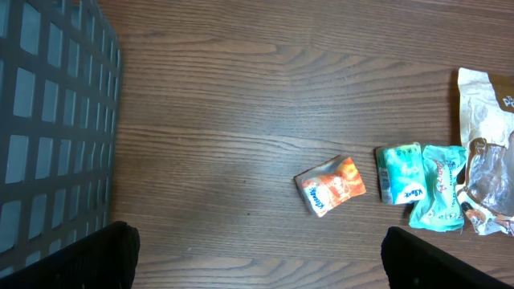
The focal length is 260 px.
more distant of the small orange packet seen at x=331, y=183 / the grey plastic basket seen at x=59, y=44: small orange packet
